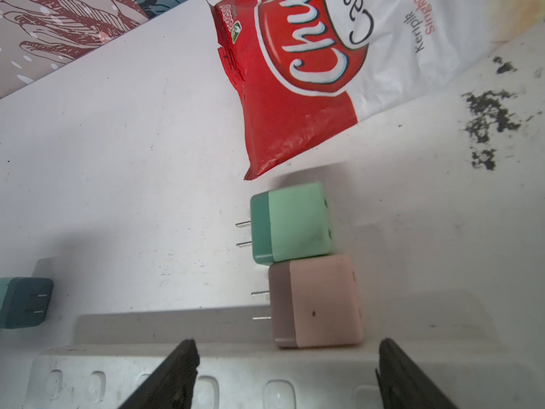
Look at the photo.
In the image, should the green plug at [294, 222] move up or down to reach the pink plug at [317, 301]?
down
Would the green plug at [294, 222] turn out narrow enough for fingers spreading to 0.03 m? Answer yes or no.
No
